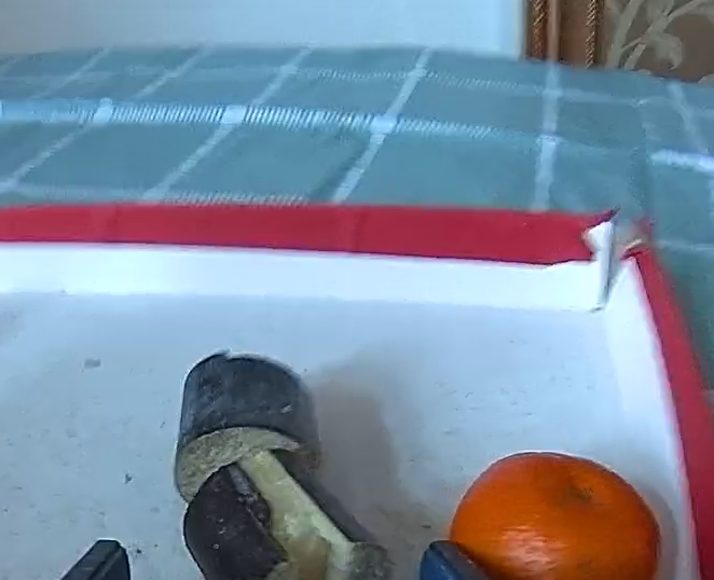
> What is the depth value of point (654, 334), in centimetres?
Roughly 22cm
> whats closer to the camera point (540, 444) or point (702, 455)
Point (702, 455)
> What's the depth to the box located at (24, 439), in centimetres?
Roughly 22cm
